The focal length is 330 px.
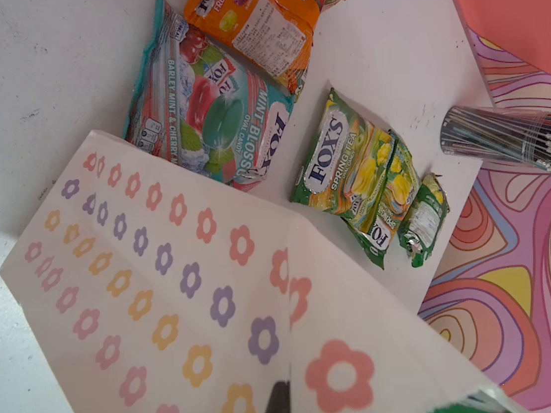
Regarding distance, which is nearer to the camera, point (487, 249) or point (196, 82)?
point (196, 82)

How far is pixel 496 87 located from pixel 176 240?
0.799 meters

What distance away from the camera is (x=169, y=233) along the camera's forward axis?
174 millimetres

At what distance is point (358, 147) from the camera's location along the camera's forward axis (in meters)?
0.430

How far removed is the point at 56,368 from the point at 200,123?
18.9 cm

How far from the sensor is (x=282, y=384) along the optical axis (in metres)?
0.088

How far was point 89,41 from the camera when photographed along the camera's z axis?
0.850 feet

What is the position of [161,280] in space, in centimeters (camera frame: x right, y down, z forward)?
(-5.5, 3.3, 16.2)

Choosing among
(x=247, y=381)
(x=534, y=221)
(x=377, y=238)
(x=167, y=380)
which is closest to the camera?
(x=247, y=381)

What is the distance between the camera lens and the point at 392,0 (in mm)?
449

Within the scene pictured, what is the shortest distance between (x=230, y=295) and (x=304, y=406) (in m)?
0.060

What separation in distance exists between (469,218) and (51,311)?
851mm

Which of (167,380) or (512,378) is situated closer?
(167,380)

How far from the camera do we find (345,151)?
41.9 cm

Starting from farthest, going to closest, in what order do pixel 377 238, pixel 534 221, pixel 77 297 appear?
pixel 534 221, pixel 377 238, pixel 77 297

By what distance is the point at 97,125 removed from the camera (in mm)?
276

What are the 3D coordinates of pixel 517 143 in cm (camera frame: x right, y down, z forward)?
(38.3, -9.3, 51.7)

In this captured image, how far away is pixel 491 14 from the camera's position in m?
0.567

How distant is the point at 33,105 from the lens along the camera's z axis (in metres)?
0.248

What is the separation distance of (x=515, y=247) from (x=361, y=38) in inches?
22.57

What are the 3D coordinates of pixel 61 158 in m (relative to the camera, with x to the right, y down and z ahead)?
(-0.166, -0.035, 0.267)

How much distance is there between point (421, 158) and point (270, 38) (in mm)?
390

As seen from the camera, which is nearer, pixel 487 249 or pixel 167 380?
pixel 167 380
